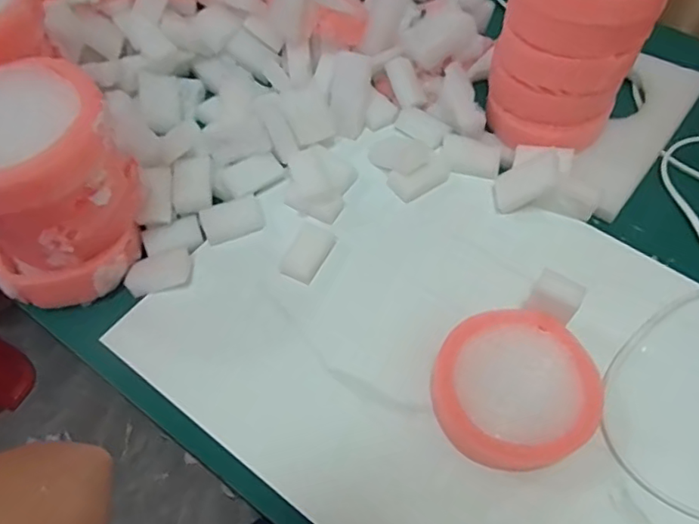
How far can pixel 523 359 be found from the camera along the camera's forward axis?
1.188 ft

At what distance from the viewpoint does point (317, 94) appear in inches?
18.50

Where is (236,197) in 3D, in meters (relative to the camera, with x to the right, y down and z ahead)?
(-0.090, -0.050, 0.449)

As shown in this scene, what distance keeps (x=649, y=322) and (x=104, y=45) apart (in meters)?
0.494

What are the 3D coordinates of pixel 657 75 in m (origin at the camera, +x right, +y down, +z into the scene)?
(0.266, -0.162, 0.518)

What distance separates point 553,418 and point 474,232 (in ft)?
0.519

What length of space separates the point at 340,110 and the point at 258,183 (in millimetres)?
92

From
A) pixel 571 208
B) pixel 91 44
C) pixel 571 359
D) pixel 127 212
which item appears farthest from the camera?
pixel 91 44

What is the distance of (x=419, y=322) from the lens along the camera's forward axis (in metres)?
0.409

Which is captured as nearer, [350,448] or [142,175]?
[350,448]

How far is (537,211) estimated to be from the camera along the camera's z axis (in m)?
0.454

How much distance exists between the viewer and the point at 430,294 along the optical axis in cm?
42.2

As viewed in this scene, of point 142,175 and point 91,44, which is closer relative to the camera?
point 142,175

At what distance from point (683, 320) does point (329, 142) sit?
0.967ft

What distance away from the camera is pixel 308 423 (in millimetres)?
375

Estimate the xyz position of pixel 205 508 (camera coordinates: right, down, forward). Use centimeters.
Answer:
(-26.7, 45.4, 102.5)

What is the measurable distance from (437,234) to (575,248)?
0.102 m

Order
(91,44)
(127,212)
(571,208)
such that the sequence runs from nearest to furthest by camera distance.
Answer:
(127,212) → (571,208) → (91,44)

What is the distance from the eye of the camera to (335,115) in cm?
47.6

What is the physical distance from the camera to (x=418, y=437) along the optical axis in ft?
1.223

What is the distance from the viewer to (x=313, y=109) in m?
0.470

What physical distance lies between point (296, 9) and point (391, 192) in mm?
171

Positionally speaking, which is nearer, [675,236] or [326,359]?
[326,359]
